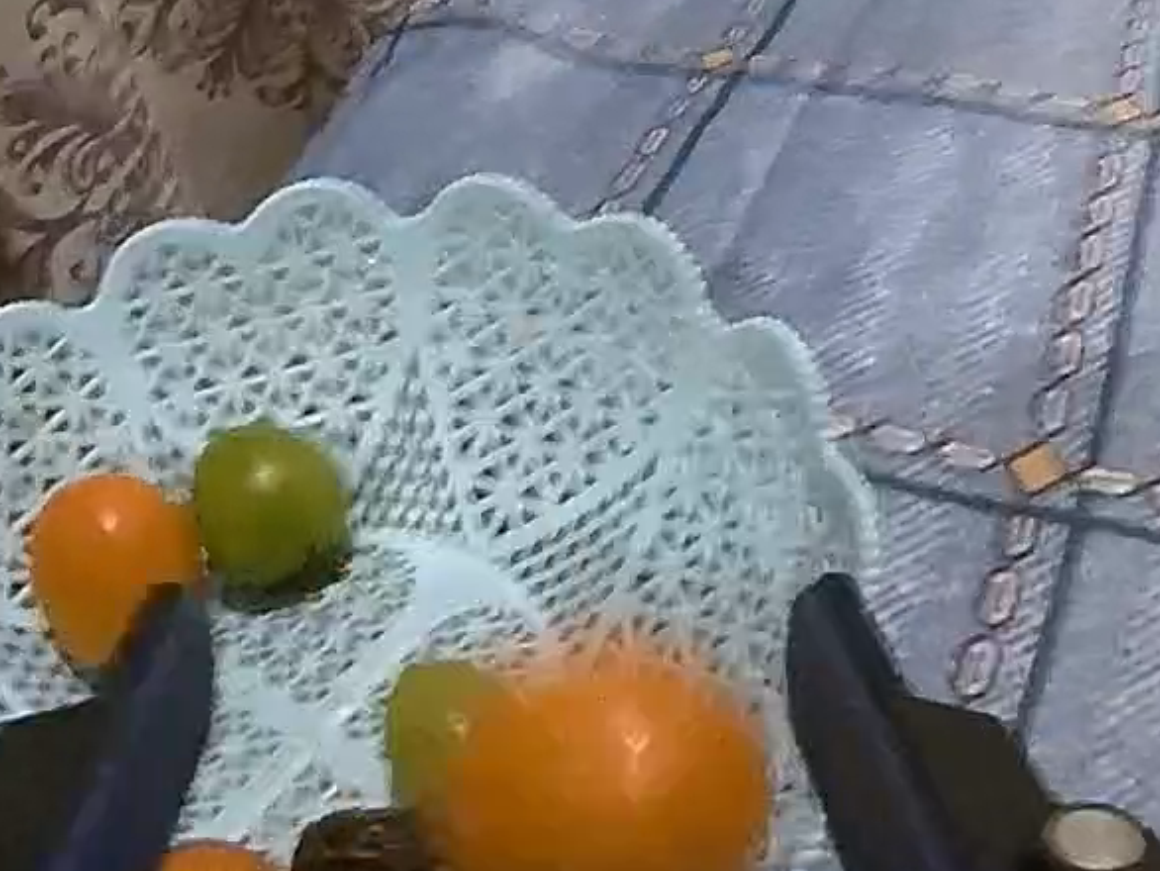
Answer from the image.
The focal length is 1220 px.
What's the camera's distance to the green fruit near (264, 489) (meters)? 0.247 m
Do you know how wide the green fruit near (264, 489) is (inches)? 1.3 in
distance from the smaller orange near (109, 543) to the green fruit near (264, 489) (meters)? 0.034 m
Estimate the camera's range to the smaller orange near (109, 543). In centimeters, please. 23.6 cm
